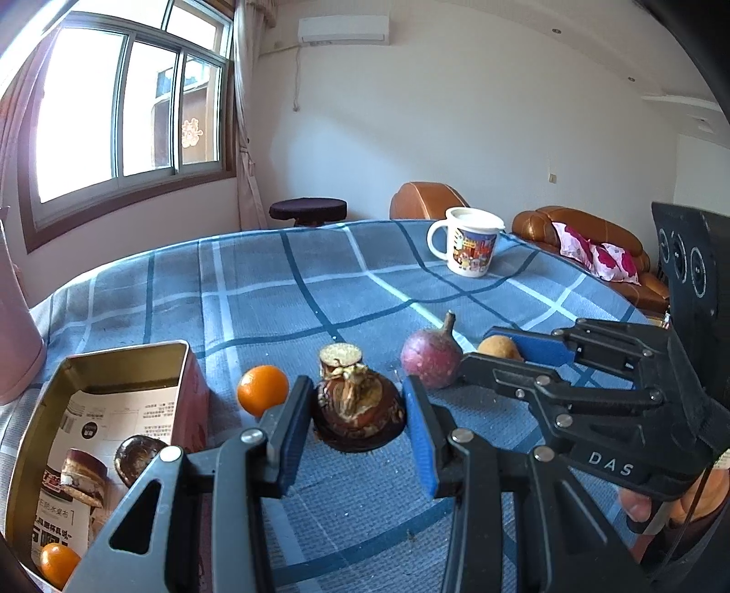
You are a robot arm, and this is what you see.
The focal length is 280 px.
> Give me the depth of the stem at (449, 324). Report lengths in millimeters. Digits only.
212
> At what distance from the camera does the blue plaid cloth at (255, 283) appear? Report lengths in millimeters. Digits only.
341
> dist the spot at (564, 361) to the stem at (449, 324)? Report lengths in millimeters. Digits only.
99
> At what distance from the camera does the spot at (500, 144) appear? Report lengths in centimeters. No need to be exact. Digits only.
195
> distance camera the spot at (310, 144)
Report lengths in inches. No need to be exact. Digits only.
82
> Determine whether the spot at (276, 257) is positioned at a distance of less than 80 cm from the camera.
Yes.
